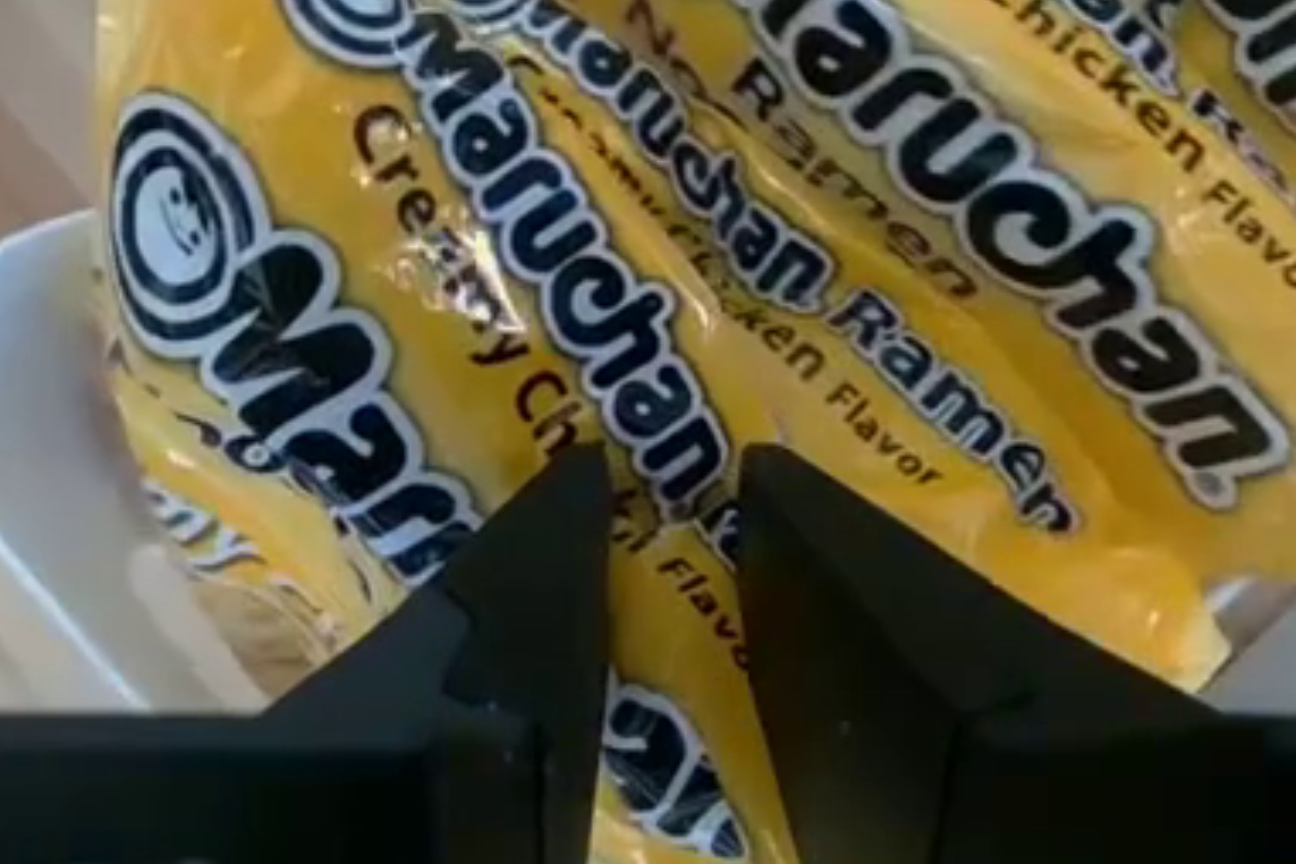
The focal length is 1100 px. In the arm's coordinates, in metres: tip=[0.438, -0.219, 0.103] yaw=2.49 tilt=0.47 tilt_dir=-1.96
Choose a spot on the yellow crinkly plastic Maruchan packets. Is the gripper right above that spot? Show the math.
Yellow crinkly plastic Maruchan packets: pixel (835, 270)
Going straight down, the gripper lands at: (681, 490)
Gap right in the picture ≈ 0.015 m
Gap up in the picture ≈ 0.022 m
Picture right, in the arm's axes = (cos(yaw), sin(yaw)) = (cos(2.49), sin(2.49)) = (-0.795, 0.606)
Picture up, in the arm's axes = (-sin(yaw), cos(yaw)) = (-0.606, -0.795)
Move = gap right * picture right + gap up * picture up = 0.015 * (-0.795, 0.606) + 0.022 * (-0.606, -0.795) = (-0.025, -0.008) m
Goal = tip + move = (0.438, -0.219) + (-0.025, -0.008) = (0.413, -0.227) m
Distance to move = sqrt((-0.025)^2 + (-0.008)^2) = 0.026 m
Lined up (within 0.02 m)? 0.026 >= 0.02, so no
